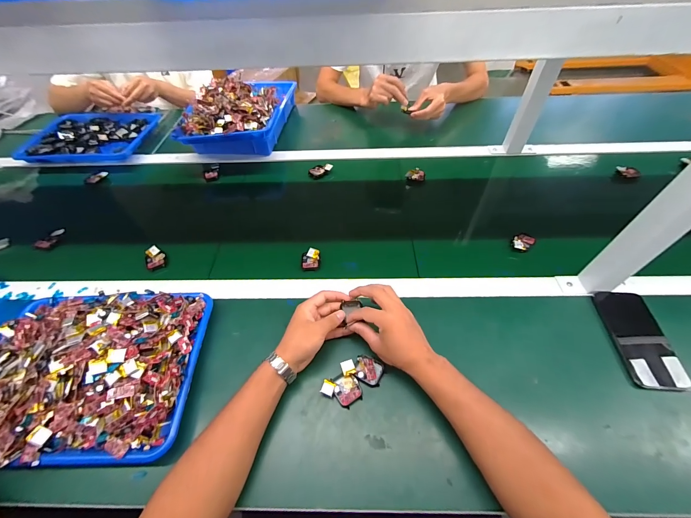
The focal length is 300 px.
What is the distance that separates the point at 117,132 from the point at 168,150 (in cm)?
12.9

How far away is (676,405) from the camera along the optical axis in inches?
16.05

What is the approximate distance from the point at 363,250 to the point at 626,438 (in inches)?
18.58

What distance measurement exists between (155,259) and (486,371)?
2.084 feet

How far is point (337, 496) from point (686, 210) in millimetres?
565

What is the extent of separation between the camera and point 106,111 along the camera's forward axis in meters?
0.934

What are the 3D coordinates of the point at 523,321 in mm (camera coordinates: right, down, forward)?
(284, 101, 477)

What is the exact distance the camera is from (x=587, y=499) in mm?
305

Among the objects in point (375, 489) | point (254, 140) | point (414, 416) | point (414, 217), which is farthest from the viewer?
point (414, 217)

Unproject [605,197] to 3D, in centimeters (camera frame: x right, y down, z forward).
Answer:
(67.3, -16.0, 77.0)

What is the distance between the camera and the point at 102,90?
85.2cm

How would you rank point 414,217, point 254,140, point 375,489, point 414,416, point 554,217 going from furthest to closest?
point 414,217, point 554,217, point 254,140, point 414,416, point 375,489

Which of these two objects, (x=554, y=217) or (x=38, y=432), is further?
(x=554, y=217)

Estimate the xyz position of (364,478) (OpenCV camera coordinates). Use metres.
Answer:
(0.024, 0.280, 0.381)

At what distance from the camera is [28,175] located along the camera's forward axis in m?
0.966

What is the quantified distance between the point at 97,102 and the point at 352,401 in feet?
3.535

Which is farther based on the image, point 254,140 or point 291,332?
point 254,140

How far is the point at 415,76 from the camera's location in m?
1.005

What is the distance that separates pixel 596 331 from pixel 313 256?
19.25 inches

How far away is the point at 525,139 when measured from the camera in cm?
74.4

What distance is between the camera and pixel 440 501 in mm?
366

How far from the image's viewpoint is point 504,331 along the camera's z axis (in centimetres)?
47.5

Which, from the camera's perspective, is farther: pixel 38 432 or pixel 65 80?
pixel 65 80
